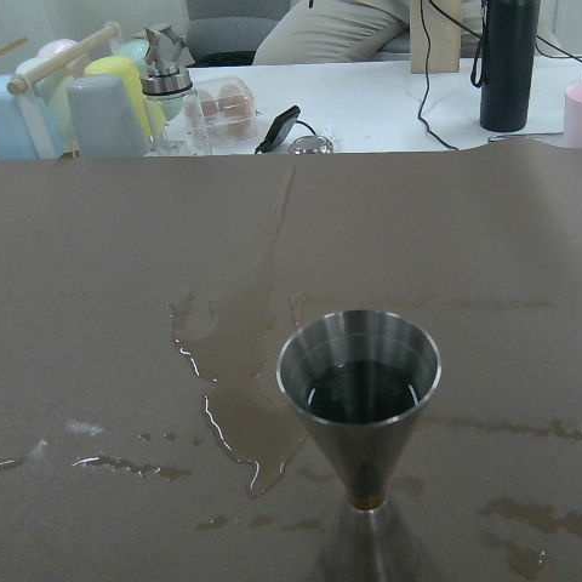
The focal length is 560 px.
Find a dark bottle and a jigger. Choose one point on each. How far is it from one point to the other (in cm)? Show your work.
Dark bottle: at (512, 18), depth ≈ 74.8 cm
Jigger: at (358, 372), depth ≈ 18.5 cm
Gap in the image plane ≈ 43.5 cm
Depth gap = 74.8 - 18.5 = 56.3 cm
Total distance = √(gap in the image plane² + depth gap²) = √(43.5² + 56.3²) = 71.1 cm
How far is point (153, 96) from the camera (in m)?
0.588
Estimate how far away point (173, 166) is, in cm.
55.4
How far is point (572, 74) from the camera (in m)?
1.038
